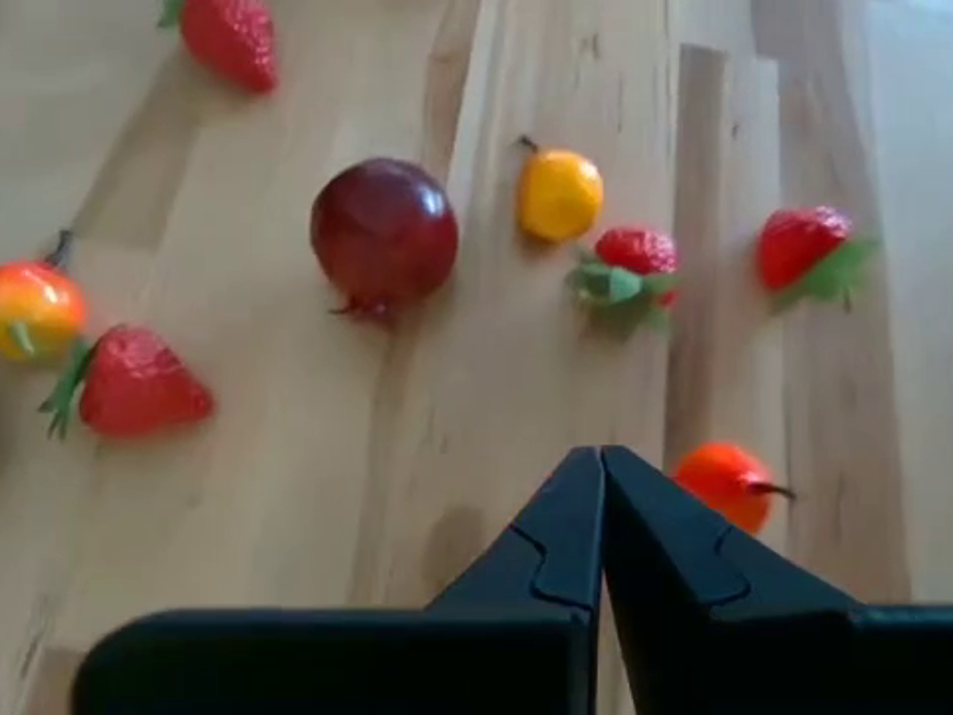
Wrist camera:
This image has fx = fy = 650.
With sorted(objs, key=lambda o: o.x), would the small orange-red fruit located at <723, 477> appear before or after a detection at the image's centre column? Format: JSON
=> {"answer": "after"}
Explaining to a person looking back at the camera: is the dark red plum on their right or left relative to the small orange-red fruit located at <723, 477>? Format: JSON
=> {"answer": "right"}
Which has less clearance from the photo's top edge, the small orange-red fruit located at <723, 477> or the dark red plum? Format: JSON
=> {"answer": "the dark red plum"}
